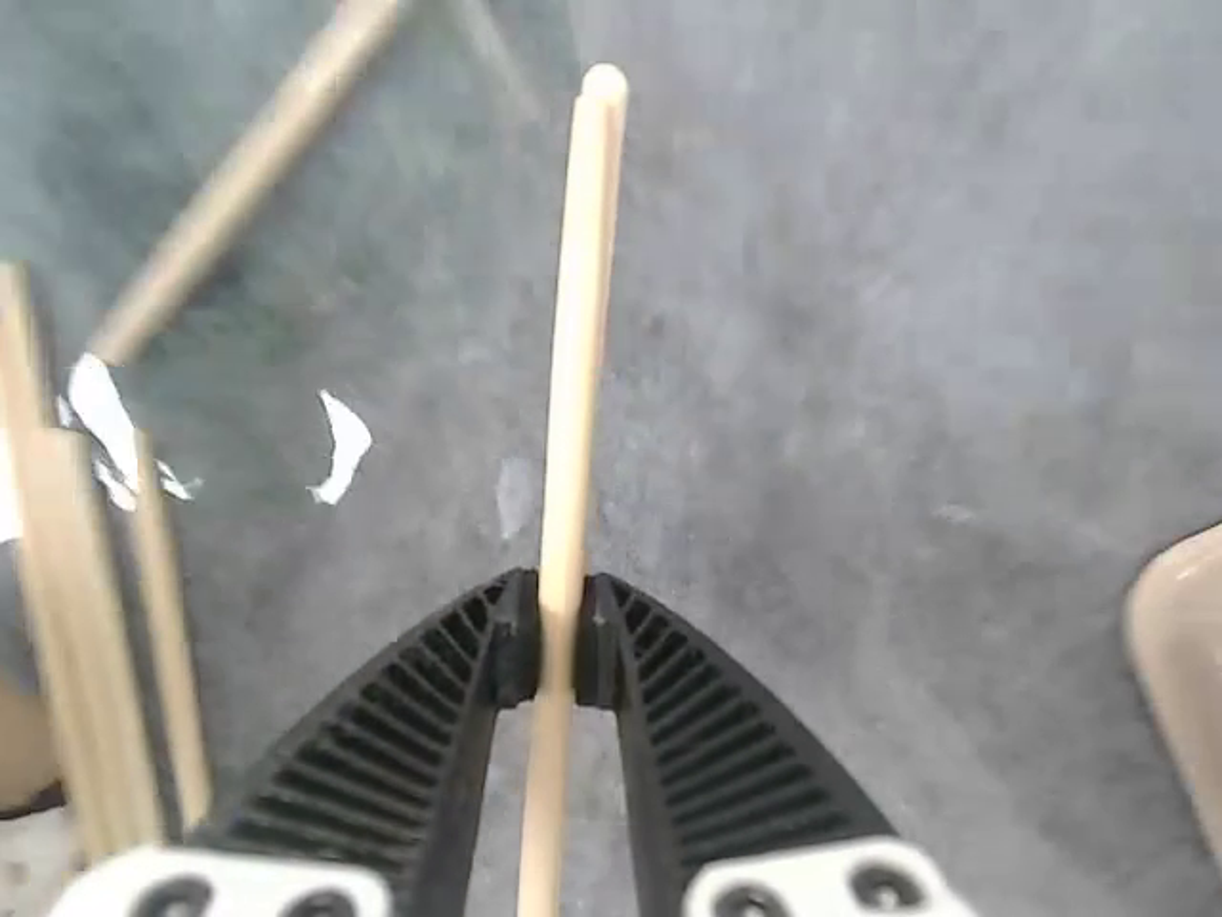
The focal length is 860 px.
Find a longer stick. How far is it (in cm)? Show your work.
Location: (319, 81)
Endpoints: (226, 157), (269, 190)
Span in pixels = √((269 - 226)² + (190 - 157)²) = 54 px
True span ≈ 1.1 cm
Distance = focal length · true span / span in pixels = 860 · 1.1 / 54 = 17.5 cm
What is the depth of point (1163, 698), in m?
0.19
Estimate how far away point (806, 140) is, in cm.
17.8
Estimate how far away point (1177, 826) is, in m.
0.20
